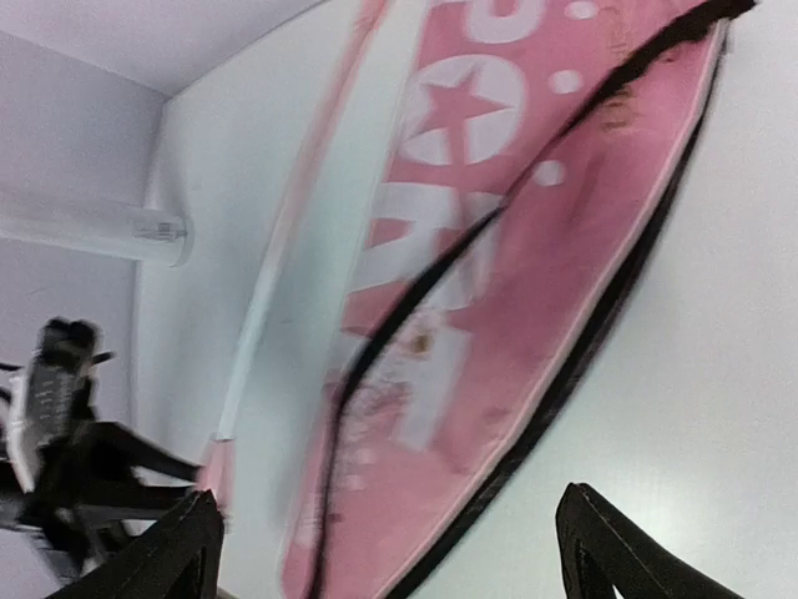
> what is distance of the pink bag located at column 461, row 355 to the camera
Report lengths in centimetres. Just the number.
26.6
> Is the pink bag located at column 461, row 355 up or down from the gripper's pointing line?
down
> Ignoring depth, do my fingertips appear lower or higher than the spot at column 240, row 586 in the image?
higher
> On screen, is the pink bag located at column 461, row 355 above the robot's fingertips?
yes
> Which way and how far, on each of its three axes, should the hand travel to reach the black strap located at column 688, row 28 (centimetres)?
right 20.3, up 16.3 and forward 19.5
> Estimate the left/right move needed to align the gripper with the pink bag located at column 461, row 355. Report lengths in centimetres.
right 4.8
